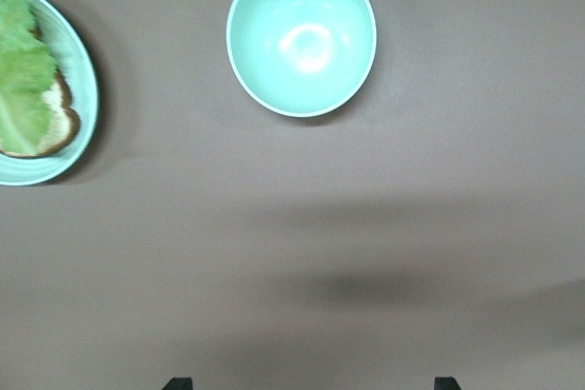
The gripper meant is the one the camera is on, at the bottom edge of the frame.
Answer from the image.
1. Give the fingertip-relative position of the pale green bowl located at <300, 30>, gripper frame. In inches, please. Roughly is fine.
Left by 1 inch / up by 9 inches / forward by 10 inches
